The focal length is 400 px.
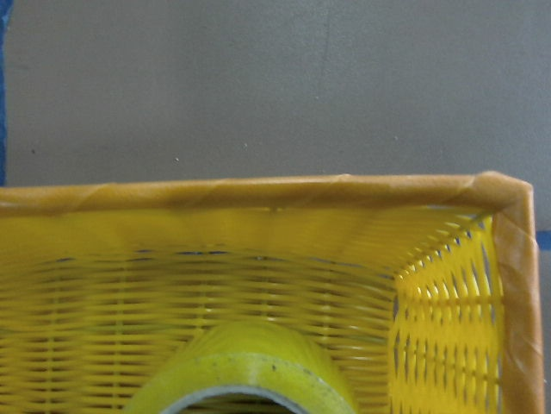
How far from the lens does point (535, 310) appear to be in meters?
0.138

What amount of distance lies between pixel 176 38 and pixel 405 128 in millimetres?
138

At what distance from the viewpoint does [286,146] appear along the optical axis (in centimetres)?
21.6

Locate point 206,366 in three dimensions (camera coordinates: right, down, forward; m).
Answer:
(-0.026, 0.060, 0.149)

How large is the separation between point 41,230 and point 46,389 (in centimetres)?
9.4

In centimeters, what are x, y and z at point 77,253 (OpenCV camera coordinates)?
(-9.8, 2.3, 19.6)

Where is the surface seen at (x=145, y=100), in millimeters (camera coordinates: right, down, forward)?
(-74, -59, 224)

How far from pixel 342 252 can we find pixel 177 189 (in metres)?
0.083

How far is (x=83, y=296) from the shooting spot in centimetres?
20.5

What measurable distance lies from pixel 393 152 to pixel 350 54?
58mm

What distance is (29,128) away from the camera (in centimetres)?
22.8

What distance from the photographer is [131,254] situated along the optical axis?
200 mm

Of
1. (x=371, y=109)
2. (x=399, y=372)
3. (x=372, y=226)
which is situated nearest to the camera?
(x=372, y=226)

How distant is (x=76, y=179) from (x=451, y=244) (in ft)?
0.643

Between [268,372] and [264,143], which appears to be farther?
[264,143]

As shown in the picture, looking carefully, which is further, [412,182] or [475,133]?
[475,133]

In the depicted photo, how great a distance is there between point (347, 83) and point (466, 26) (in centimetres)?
7.1

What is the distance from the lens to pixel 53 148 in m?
0.226

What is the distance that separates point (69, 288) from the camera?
0.206 metres

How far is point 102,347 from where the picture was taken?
0.660ft

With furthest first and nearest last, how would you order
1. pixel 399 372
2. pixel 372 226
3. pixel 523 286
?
pixel 399 372 > pixel 372 226 > pixel 523 286

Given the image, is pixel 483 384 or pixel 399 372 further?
pixel 399 372

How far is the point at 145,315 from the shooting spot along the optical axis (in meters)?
0.201
